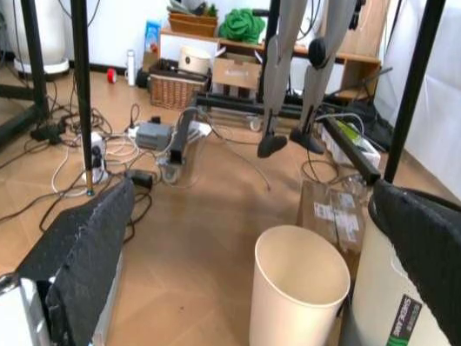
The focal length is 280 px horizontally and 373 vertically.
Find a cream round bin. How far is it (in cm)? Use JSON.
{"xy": [301, 274], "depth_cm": 77.9}
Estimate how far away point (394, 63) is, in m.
2.11
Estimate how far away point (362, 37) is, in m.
2.24
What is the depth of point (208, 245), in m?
1.09
